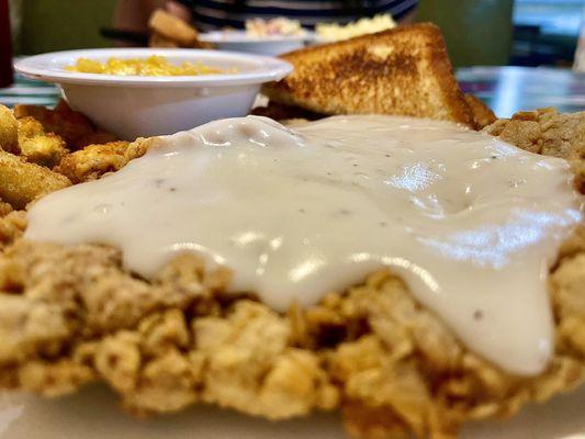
In this image, the depth of the white bowl at x=157, y=92 is roughly 0.386m.
The overall length of the white bowl at x=157, y=92 works out to 0.112m.
